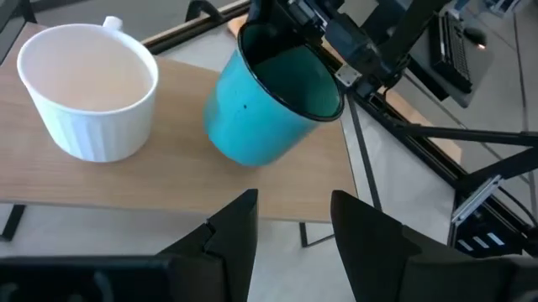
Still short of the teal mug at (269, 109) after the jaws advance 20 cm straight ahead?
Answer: No
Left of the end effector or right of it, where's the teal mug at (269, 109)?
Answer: left
